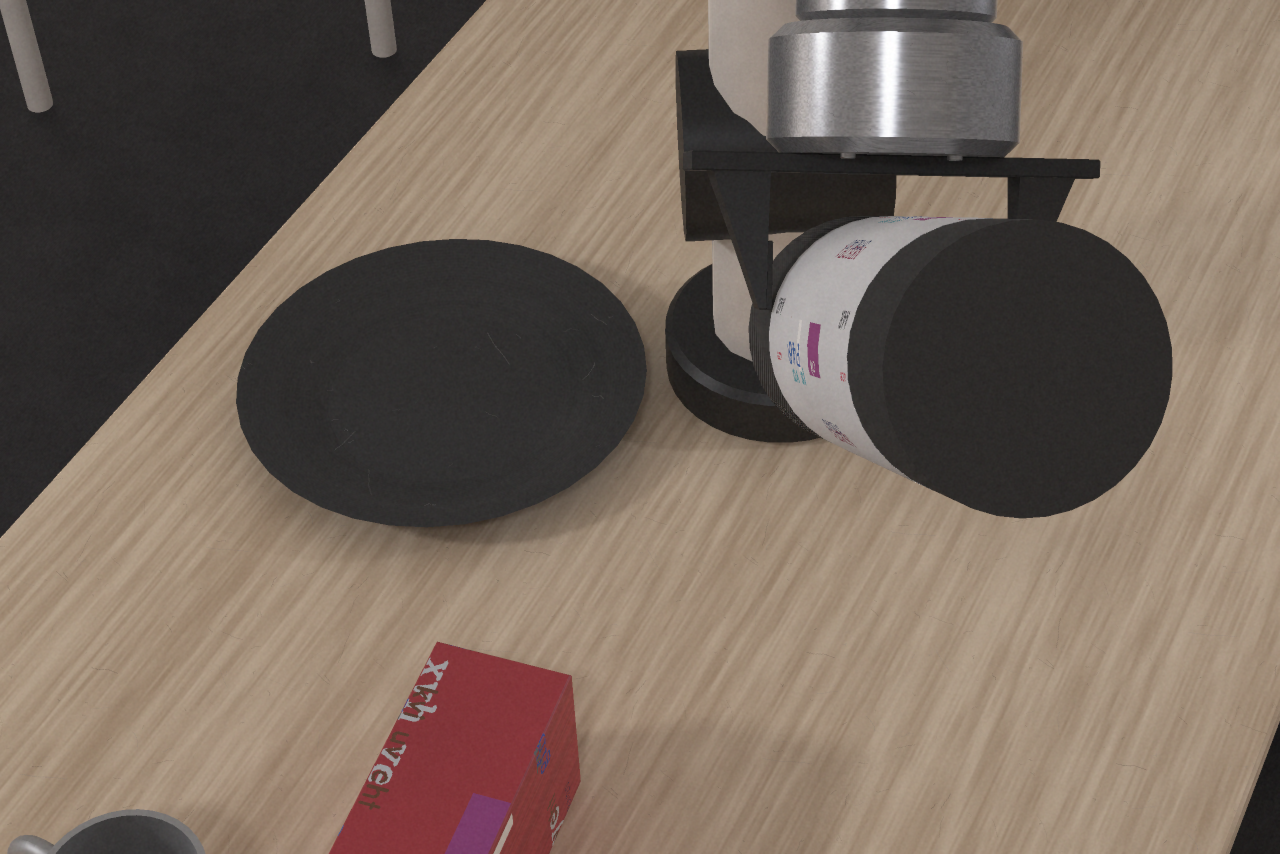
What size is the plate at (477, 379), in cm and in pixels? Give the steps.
Physical size ≈ 21.6 cm
Opposite edges: (236, 400), (645, 365)
Size in pixels = √((645 - 236)² + (400 - 365)²) = 410 px
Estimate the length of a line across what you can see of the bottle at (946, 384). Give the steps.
Physical size ≈ 7.3 cm
Opposite edges: (904, 476), (1024, 219)
Size in pixels = √((1024 - 904)² + (476 - 219)²) = 284 px
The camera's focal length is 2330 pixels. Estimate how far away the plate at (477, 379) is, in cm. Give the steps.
Distance = focal length · physical size / size in pixels = 2330 · 21.6 / 410 = 122.8 cm
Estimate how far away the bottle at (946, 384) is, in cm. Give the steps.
Distance = focal length · physical size / size in pixels = 2330 · 7.3 / 284 = 59.9 cm
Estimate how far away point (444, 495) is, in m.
1.185
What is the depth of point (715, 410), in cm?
121.1
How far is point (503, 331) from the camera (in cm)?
127.7
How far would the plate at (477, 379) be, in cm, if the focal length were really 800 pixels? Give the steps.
Distance = focal length · physical size / size in pixels = 800 · 21.6 / 410 = 42.1 cm
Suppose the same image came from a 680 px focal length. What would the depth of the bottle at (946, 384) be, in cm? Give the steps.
Distance = focal length · physical size / size in pixels = 680 · 7.3 / 284 = 17.5 cm
